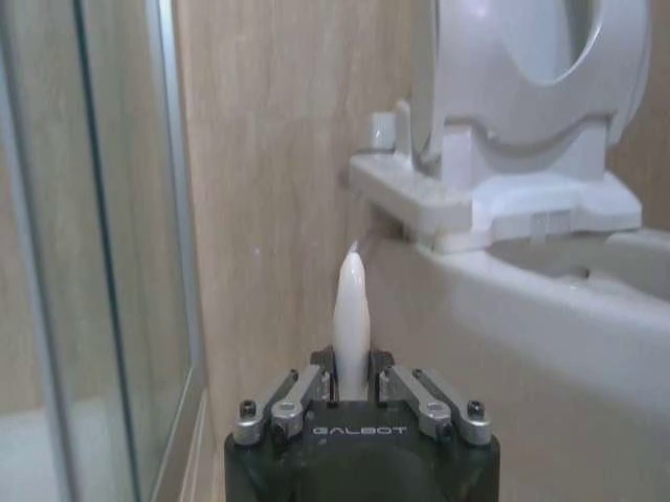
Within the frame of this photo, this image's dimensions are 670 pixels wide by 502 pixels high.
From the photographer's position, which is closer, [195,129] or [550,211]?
[550,211]

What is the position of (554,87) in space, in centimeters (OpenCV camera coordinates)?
(34.5, -20.1, 53.5)

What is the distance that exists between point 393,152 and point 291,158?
0.789 ft

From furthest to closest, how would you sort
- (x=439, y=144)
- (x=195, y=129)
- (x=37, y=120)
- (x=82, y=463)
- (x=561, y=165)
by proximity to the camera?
1. (x=195, y=129)
2. (x=561, y=165)
3. (x=439, y=144)
4. (x=82, y=463)
5. (x=37, y=120)

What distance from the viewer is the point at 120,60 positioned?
545 millimetres

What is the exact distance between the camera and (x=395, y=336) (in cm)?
59.1

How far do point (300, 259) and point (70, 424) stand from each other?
51.5cm

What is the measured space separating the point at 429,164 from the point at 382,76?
36.8 centimetres

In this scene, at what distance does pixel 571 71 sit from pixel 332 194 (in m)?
0.490

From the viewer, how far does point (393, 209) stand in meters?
0.425

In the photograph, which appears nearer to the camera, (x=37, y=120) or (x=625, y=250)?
(x=37, y=120)

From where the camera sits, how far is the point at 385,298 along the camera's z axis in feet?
2.035

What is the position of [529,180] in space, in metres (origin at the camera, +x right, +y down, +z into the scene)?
(0.330, -0.098, 0.582)

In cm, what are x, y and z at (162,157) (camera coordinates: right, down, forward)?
(-35.0, -14.8, 67.8)

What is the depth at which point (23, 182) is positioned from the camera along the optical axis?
300 mm

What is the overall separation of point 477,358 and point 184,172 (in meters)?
0.638

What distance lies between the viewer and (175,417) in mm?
679

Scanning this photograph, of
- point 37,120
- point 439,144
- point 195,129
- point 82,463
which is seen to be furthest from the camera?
point 195,129

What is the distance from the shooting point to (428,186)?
16.26 inches

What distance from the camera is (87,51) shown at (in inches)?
14.66

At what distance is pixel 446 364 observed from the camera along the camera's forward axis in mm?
467

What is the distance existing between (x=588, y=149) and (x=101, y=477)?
31.83 inches

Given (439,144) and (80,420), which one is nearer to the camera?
(80,420)
